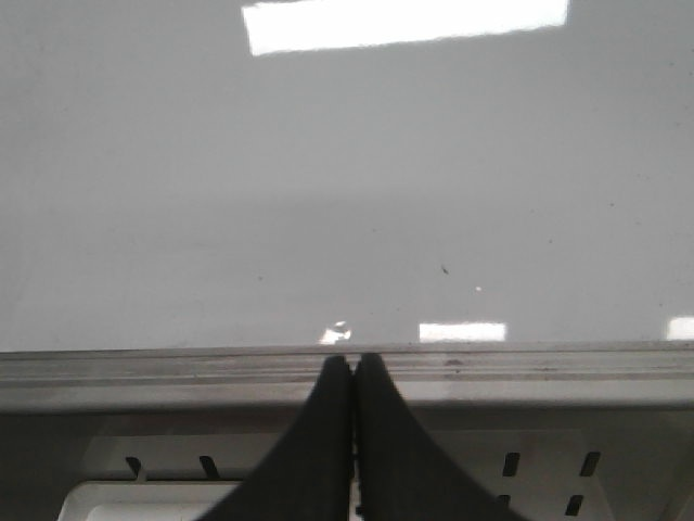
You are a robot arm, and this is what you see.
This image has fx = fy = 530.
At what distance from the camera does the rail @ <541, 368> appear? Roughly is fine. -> 17 centimeters
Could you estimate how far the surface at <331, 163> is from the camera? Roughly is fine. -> 19 centimeters
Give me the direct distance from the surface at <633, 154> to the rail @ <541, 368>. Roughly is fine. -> 8 centimeters
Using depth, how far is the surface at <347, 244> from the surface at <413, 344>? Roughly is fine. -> 4 centimeters
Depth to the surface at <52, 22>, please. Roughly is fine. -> 20 centimeters
